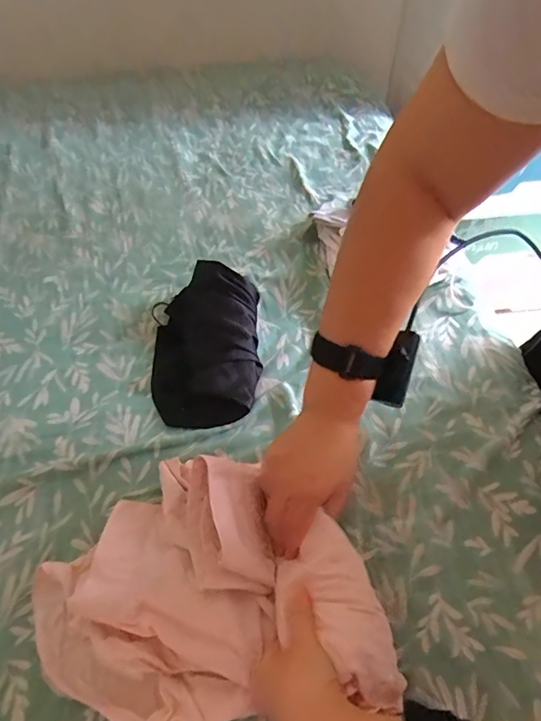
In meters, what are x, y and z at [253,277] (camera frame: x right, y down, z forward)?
(-0.025, -0.116, 0.663)

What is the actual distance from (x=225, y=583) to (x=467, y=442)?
30.5cm

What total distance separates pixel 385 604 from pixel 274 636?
0.104 meters

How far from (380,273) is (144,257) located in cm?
46.6

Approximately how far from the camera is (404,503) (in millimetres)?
441

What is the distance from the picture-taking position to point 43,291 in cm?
66.5

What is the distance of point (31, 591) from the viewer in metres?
0.397

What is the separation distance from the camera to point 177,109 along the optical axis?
3.424 feet

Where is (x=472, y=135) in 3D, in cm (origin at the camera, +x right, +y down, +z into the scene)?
(13.4, -14.6, 31.3)

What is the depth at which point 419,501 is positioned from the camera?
44.1 cm

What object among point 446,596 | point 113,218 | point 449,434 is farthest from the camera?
point 113,218

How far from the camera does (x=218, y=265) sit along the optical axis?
600 mm

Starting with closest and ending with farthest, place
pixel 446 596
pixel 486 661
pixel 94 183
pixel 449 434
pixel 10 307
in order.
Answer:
1. pixel 486 661
2. pixel 446 596
3. pixel 449 434
4. pixel 10 307
5. pixel 94 183

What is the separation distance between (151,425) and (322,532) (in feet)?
0.820

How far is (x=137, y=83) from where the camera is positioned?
3.807ft

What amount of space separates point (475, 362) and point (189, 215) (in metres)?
0.505

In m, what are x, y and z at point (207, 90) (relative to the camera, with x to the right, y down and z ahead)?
(-0.144, -0.609, 1.099)

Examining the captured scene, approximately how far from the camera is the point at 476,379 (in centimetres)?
53.9

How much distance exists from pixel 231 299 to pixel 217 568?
1.103ft

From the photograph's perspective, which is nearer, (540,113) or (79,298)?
(540,113)

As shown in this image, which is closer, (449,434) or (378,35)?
(449,434)

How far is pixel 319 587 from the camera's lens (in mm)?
347

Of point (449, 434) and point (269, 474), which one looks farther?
point (449, 434)
